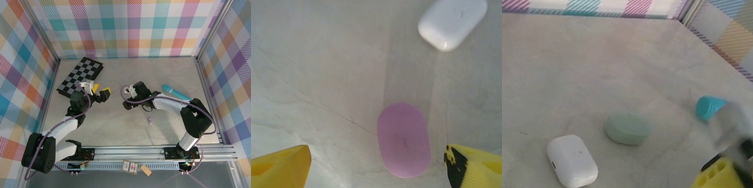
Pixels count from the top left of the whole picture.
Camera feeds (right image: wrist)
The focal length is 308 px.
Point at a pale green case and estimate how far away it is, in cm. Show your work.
Location: (627, 128)
Edge pixels: (604, 125), (649, 132)
Span in the image = √((649 − 604)² + (132 − 125)²) = 46 px
Real span ≈ 6.3 cm
Distance = focal length × real span ÷ span in the image = 308 × 6.3 ÷ 46 = 42.2 cm
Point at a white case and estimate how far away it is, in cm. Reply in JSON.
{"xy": [571, 160], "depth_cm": 32.1}
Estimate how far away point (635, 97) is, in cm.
49.4
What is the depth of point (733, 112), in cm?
21.2
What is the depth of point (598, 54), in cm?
55.8
